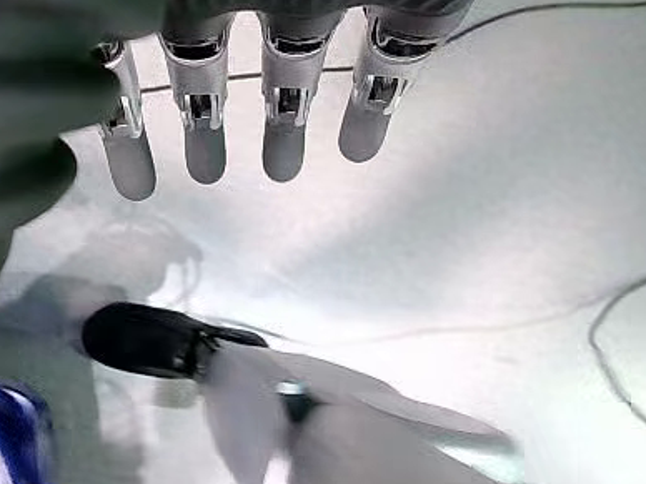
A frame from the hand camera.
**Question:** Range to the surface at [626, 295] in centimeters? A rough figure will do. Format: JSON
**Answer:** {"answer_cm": 65}

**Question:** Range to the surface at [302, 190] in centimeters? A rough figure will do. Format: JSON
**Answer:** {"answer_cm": 57}

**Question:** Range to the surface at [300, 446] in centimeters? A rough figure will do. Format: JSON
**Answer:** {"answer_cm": 16}

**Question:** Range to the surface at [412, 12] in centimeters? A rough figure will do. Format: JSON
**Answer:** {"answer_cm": 10}

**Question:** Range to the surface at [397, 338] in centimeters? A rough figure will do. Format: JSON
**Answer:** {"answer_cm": 58}

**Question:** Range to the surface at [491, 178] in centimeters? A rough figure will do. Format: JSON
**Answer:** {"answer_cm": 62}

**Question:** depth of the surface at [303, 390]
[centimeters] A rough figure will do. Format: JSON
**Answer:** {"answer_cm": 22}

